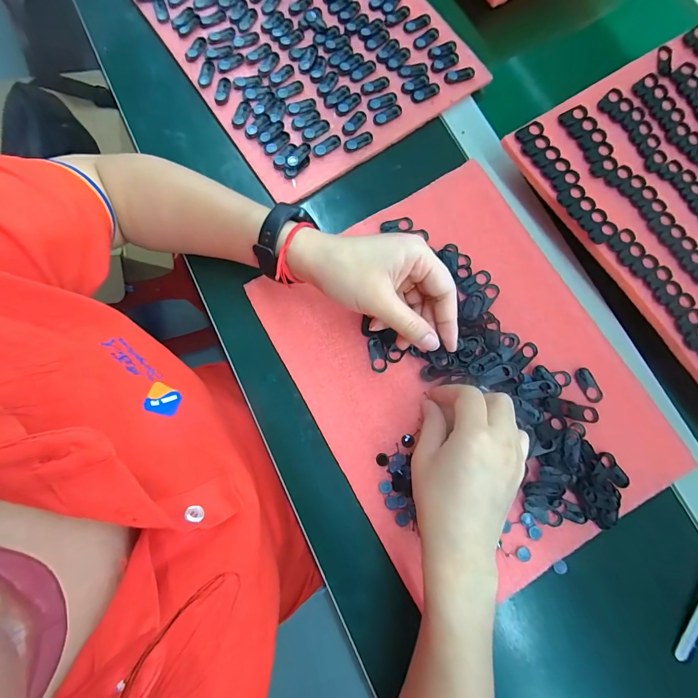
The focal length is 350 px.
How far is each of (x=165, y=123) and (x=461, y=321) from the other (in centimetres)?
36.8

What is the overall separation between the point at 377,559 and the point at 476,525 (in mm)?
110

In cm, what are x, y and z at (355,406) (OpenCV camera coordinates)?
(0.6, 5.1, 30.8)

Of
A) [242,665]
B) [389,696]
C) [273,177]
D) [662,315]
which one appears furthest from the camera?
[273,177]

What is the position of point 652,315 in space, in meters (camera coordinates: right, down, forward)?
(0.257, -0.028, 0.294)

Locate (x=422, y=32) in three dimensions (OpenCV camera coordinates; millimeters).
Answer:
(79, -344, 378)

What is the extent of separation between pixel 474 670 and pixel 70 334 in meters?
0.32

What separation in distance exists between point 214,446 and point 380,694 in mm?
225

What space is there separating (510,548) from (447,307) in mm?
205

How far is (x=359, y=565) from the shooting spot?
29.0cm

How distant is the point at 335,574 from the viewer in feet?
0.95

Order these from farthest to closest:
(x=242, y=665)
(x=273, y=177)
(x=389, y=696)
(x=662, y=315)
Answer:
(x=273, y=177), (x=662, y=315), (x=389, y=696), (x=242, y=665)

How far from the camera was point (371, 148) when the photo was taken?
356 mm

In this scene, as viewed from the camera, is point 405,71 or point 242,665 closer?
point 242,665

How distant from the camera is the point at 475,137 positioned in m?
0.37

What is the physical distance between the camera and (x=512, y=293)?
32.4 centimetres

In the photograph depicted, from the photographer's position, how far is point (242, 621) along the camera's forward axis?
215 mm

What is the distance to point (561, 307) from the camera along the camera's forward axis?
0.32 meters

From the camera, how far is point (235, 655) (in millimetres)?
204

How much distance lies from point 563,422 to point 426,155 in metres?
0.29

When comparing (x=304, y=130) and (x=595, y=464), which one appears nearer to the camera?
(x=595, y=464)

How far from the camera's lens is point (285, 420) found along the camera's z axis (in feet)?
1.02

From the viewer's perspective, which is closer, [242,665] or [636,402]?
[242,665]
